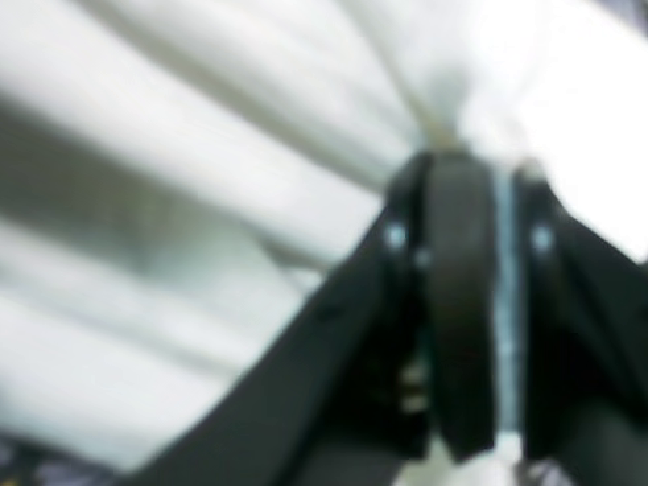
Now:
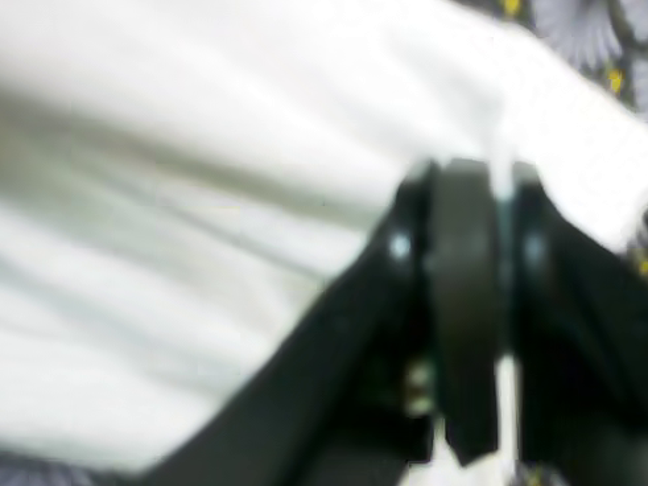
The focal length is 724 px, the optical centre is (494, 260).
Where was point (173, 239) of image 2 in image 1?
[115, 149]
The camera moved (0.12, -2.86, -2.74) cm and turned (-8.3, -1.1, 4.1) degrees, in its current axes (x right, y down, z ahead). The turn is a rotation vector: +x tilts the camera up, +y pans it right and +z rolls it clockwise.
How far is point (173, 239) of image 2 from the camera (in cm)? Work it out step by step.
Same point in image 1: (115, 149)
Lens distortion: small
Without the rotation = (115, 149) rotated by (8.3, 1.1, -4.1) degrees = (110, 68)
Shift in y = 68 - 239 = -171 px
Pixels from centre = 68 - 260 = -192 px
Depth = (focal length · move down - pixels from centre · move ahead) / shift = (724 · (-2.86) - (-192) · (-2.74)) / (-171) = (-2070.64 - 526.08) / (-171) = -2596.72 / (-171) = 15.2 cm
